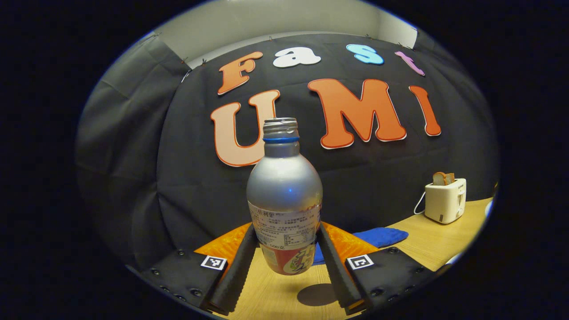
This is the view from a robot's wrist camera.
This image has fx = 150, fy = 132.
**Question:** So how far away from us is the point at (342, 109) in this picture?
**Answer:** Somewhere near 0.414 m.

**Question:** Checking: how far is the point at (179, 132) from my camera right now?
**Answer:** Approximately 0.477 m.

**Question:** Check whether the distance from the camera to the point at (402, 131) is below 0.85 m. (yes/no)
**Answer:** yes

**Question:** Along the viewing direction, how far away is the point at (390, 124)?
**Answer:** I'd estimate 0.393 m.

